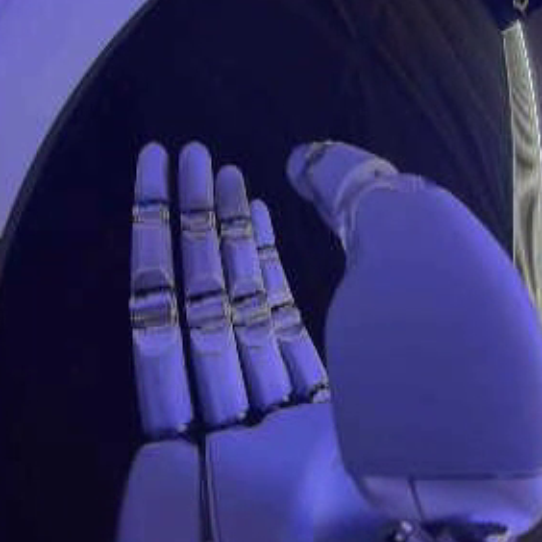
Which is closer: point (527,73), point (456,154)? Tell me briefly. Answer: The closer one is point (456,154).
Can you tell how far point (504,158) is from the camera? Tell me briefly. Answer: It's about 1201 millimeters away.
What's the z-distance of point (498,41) from the camera? Tell me briefly. Answer: Roughly 1346 millimeters from the viewpoint.
Along the viewing direction, how far away is point (535,85)? Tell me briefly. Answer: 1134 millimeters from the camera.
From this vantage point, how far off is point (454,97)? Tell me briefly. Answer: Depth: 914 millimeters.
From where this photo was taken, how far away is point (429,170)? Tell me briefly. Answer: Close to 805 millimeters.
Checking: how far is point (429,170) from point (504,158)? Tell me briefly. Answer: They're about 1093 millimeters apart.
